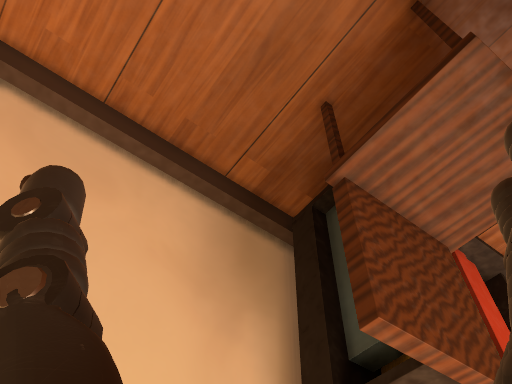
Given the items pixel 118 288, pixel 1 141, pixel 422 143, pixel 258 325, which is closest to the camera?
pixel 422 143

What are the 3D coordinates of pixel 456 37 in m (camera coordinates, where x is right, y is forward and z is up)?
(0.473, 1.009, 0.364)

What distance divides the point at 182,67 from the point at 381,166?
745 mm

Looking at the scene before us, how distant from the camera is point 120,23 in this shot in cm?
135.6

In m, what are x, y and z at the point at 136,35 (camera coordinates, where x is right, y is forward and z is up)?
(-0.384, 1.377, 0.503)

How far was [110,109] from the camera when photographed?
151.8 centimetres

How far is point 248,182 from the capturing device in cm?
171.0

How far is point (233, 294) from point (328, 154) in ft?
2.069

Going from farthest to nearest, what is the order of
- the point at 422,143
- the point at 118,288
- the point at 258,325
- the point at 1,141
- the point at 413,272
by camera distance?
the point at 258,325 → the point at 1,141 → the point at 118,288 → the point at 422,143 → the point at 413,272

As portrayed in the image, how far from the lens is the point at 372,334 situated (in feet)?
2.647

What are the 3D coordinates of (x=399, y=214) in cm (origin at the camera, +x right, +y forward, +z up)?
(40.3, 120.3, -6.3)

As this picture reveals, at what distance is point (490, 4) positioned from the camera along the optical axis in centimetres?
129.1

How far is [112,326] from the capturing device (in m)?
1.065

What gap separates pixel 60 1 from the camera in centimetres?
132.2

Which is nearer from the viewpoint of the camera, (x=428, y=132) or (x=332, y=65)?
(x=428, y=132)

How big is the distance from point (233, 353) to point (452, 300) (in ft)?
2.016

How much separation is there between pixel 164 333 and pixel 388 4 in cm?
115.7

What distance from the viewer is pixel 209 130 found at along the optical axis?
62.01 inches

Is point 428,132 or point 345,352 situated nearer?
point 428,132

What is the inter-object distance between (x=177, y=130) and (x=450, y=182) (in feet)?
3.087

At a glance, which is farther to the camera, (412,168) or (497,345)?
(497,345)

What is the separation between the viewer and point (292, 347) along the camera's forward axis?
140.9cm

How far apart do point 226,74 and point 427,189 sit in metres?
0.744
